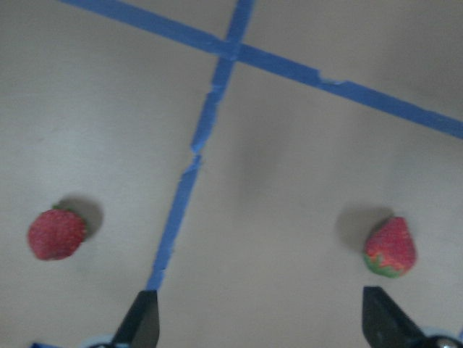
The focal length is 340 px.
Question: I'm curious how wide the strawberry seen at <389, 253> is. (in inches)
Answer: about 1.3 inches

